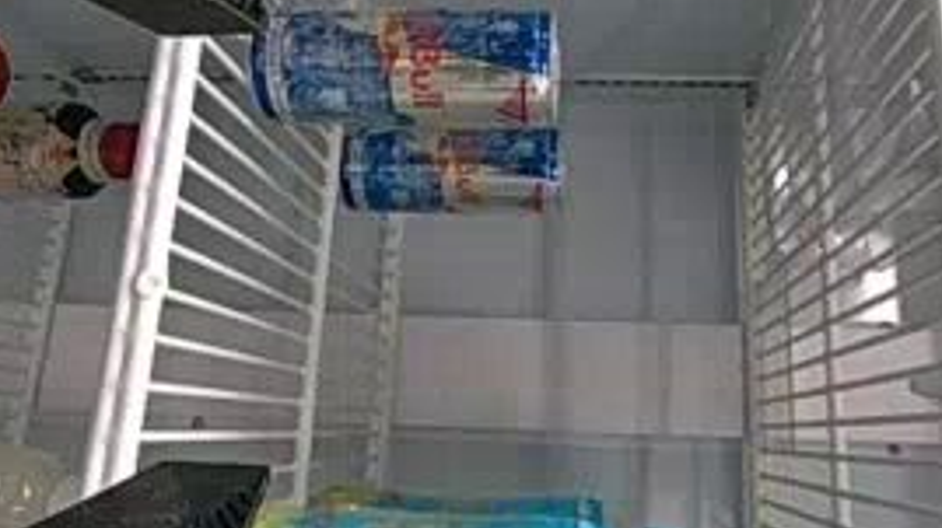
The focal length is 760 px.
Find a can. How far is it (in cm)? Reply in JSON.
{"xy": [442, 68], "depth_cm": 31.9}
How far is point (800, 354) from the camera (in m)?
0.482
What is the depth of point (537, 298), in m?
0.610
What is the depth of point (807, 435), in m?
0.464
